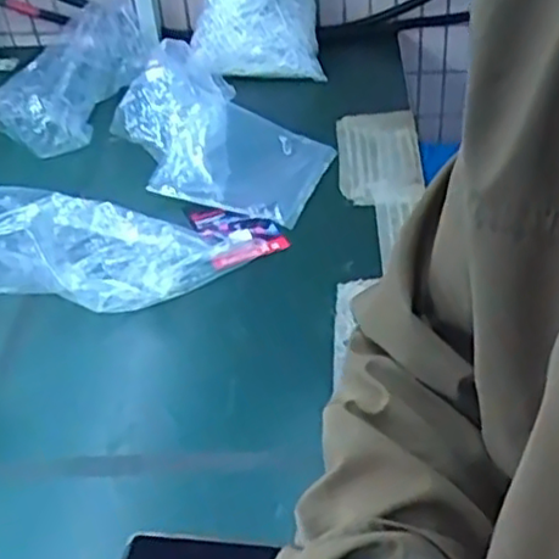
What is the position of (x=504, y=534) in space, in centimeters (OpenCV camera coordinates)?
(7.9, 8.9, 27.7)

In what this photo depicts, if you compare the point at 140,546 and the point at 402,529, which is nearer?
the point at 402,529

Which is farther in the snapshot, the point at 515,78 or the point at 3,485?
the point at 3,485

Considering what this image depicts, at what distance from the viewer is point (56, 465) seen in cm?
81.4

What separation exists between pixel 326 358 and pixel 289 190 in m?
0.285

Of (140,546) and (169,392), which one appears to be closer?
(140,546)

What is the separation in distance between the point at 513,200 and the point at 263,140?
2.866 feet

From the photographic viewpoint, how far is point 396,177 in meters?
1.083

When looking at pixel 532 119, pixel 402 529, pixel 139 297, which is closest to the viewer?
pixel 532 119

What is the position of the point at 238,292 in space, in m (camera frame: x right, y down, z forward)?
(-0.050, 0.016, 0.971)

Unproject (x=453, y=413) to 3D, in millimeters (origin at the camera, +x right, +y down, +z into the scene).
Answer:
(81, 62, 366)

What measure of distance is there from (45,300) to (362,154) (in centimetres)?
47.3

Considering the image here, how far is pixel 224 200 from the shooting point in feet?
3.517

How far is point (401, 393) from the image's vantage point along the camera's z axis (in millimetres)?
373

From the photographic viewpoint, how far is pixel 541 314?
297 millimetres

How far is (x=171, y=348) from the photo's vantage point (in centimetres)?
91.4

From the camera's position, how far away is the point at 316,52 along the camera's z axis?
129.4cm

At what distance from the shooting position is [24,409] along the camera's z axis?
33.55 inches

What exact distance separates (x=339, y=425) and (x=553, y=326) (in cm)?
12.3

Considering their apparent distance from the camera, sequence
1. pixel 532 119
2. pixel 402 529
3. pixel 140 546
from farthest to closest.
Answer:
pixel 140 546 > pixel 402 529 > pixel 532 119

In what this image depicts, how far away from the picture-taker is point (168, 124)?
1135 mm

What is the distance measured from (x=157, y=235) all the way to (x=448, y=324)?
661 millimetres

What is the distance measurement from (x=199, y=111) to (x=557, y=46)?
3.018 ft
